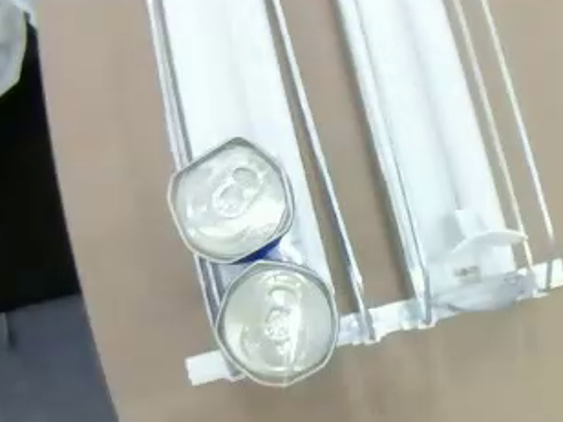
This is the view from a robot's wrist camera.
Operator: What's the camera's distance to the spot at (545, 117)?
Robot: About 0.416 metres from the camera.
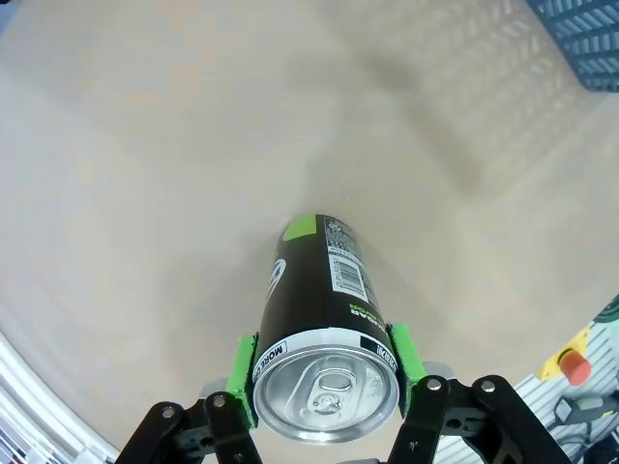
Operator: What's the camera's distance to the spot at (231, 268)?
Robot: About 0.252 metres from the camera.
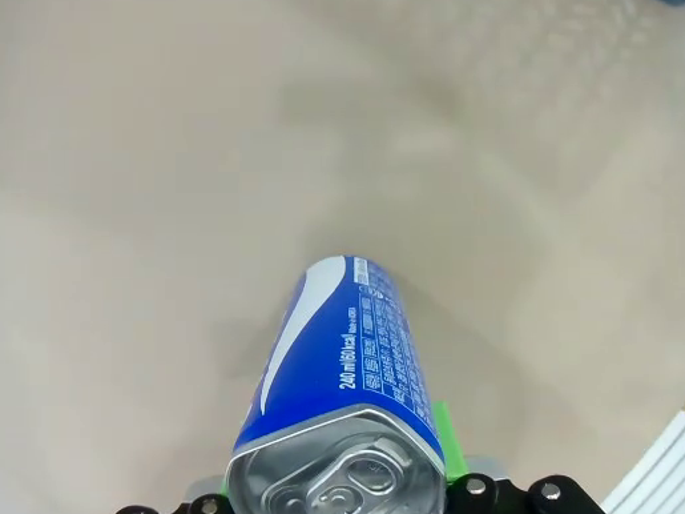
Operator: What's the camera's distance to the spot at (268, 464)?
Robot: About 0.100 metres from the camera.
